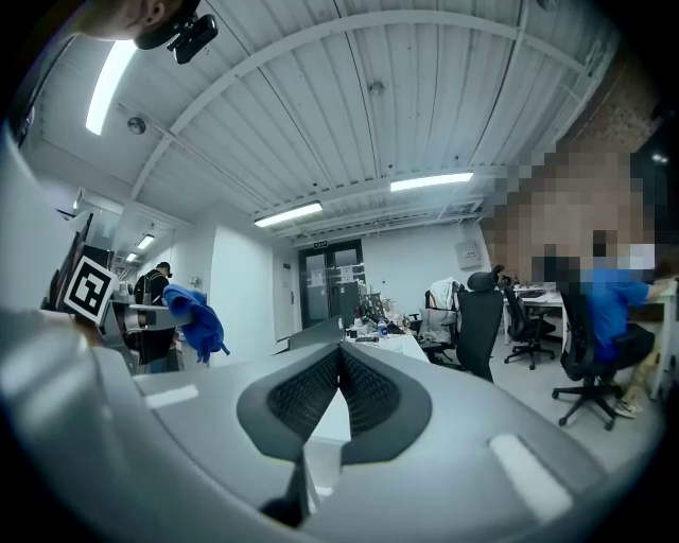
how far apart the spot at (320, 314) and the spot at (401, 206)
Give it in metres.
3.308 metres

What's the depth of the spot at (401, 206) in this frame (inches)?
115.2 inches

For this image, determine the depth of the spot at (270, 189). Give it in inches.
93.1 inches

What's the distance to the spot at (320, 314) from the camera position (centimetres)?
425.3 centimetres

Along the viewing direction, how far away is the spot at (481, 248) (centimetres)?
318.0 centimetres

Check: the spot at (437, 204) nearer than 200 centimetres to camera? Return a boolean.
false

